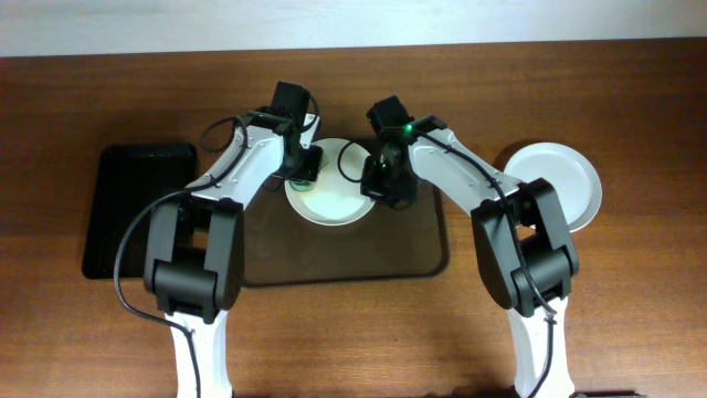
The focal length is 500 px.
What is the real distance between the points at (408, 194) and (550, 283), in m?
0.359
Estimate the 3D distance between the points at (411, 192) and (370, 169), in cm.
8.2
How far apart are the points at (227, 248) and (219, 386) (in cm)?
23.4
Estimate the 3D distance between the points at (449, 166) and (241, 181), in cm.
25.2
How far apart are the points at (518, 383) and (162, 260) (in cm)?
49.2
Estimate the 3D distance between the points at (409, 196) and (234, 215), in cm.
42.0
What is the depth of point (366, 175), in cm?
87.1
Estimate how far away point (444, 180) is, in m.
0.643
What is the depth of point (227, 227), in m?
0.521
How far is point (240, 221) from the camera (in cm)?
53.2
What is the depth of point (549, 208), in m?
0.543
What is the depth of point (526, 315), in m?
0.565
